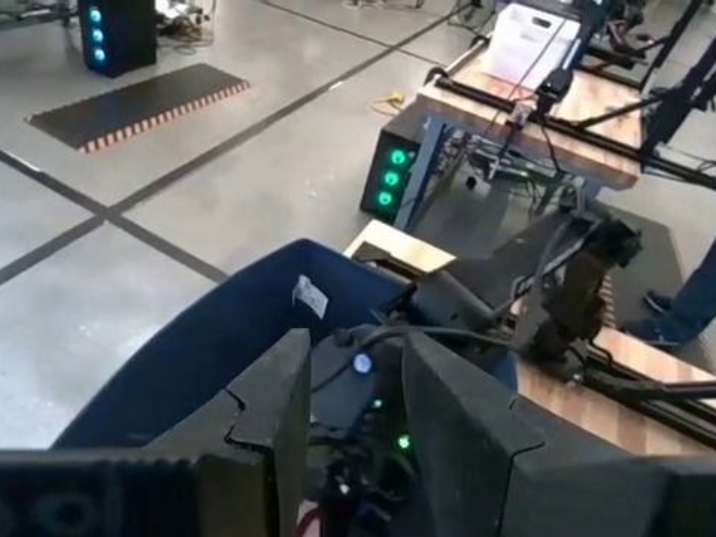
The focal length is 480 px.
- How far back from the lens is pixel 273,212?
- Pixel 273,212 appears at a camera distance of 2.50 m.
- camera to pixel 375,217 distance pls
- Pixel 375,217 appears at a camera distance of 2.68 m.
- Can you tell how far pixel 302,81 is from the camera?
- The depth of pixel 302,81 is 3.92 m.
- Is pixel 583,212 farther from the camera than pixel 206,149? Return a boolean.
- False
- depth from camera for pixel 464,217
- The distance from the camera to pixel 464,217 comes out to 2.55 m.
